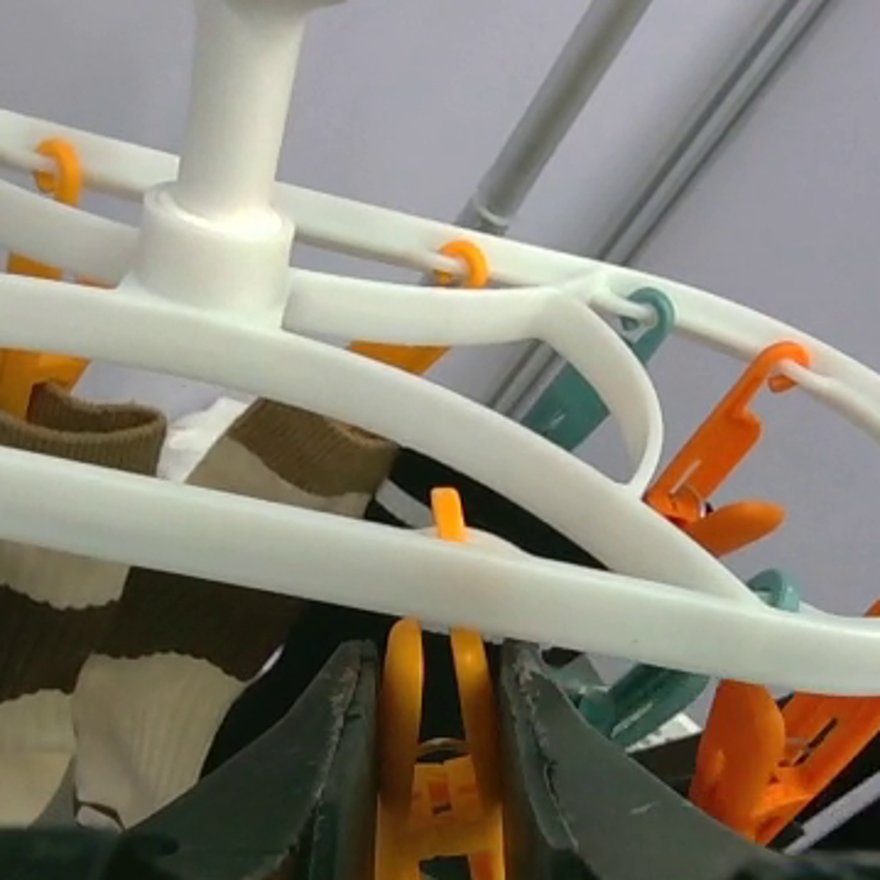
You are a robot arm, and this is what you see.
- Is the orange clip at column 440, row 810 at a distance of less than 6 centimeters from the tips of the gripper fingers?
- yep
